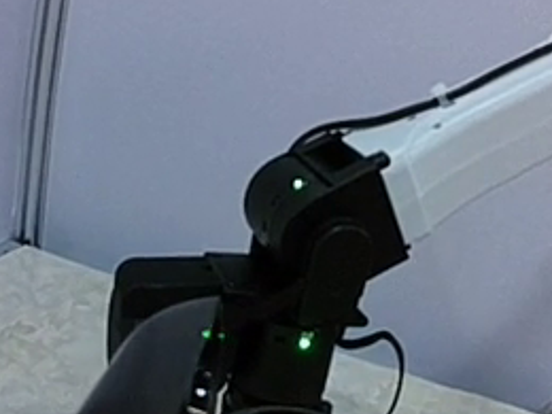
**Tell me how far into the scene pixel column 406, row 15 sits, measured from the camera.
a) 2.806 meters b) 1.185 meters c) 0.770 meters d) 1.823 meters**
c) 0.770 meters

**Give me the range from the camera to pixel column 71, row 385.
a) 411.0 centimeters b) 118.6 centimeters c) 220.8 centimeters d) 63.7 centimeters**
d) 63.7 centimeters

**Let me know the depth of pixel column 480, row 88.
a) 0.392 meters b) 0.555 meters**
a) 0.392 meters

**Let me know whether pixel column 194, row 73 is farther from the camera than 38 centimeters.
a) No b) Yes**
b) Yes

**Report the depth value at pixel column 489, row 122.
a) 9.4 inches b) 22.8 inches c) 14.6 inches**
c) 14.6 inches

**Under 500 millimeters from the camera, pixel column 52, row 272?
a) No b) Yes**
a) No

